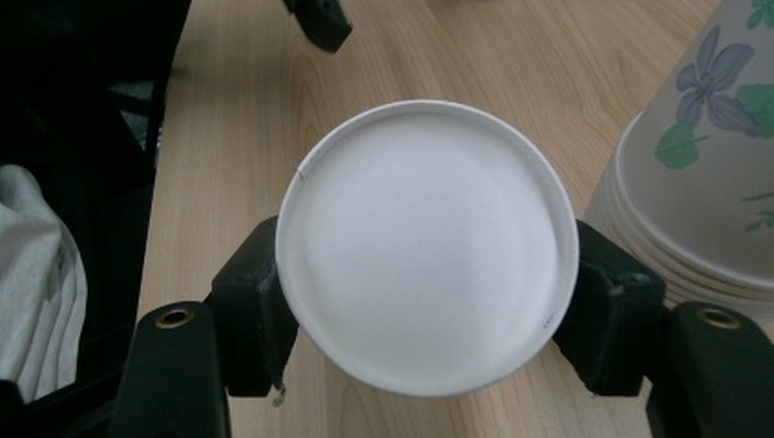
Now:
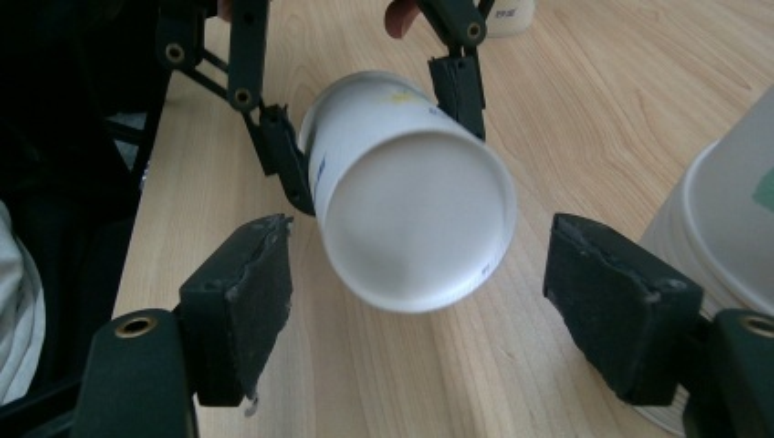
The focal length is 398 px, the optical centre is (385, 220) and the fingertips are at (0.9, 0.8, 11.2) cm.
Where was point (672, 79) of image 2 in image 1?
[652, 40]
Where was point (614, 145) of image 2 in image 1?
[592, 106]
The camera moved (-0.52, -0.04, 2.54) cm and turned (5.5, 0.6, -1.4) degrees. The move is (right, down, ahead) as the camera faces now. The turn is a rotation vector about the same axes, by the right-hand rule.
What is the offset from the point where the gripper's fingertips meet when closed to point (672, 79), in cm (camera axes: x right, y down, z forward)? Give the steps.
Same point in image 1: (652, 40)
Lens distortion: small
Corrected for the turn = (652, 40) rotated by (-5.5, -0.6, 1.4) degrees = (640, 91)
Parallax in x = 640 - 672 = -32 px
Pixels from centre = 640 - 385 = 255 px
Depth = (focal length * move right - pixels from centre * move ahead) / parallax = (398 * (-0.52) - 255 * 2.54) / (-32) = (-206.96 - 647.7) / (-32) = -854.66 / (-32) = 26.7 cm
Right of the camera: about 19.5 cm
Down from the camera: about -9.6 cm
Offset = (right, down, depth) - fingertips = (19.5, -9.6, 26.7) - (0.9, 0.8, 11.2) = (18.6, -10.4, 15.5) cm
Between the fingers? no
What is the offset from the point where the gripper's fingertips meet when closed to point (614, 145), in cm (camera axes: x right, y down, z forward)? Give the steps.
Same point in image 1: (592, 106)
Lens distortion: small
Corrected for the turn = (592, 106) rotated by (-5.5, -0.6, 1.4) degrees = (585, 152)
Parallax in x = 585 - 614 = -29 px
Pixels from centre = 585 - 385 = 200 px
Depth = (focal length * move right - pixels from centre * move ahead) / parallax = (398 * (-0.52) - 200 * 2.54) / (-29) = (-206.96 - 508) / (-29) = -714.96 / (-29) = 24.7 cm
Right of the camera: about 14.4 cm
Down from the camera: about -4.7 cm
Offset = (right, down, depth) - fingertips = (14.4, -4.7, 24.7) - (0.9, 0.8, 11.2) = (13.5, -5.5, 13.5) cm
Between the fingers? no
